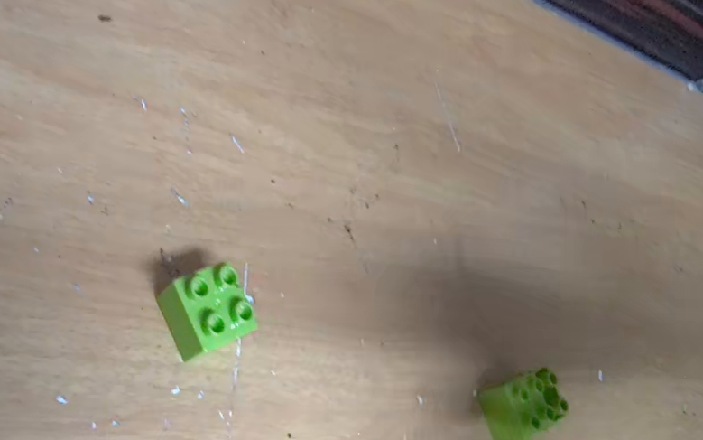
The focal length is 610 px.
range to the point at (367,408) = 0.319 meters
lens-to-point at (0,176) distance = 0.235 meters
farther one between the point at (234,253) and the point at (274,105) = the point at (274,105)
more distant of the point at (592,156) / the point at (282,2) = the point at (592,156)
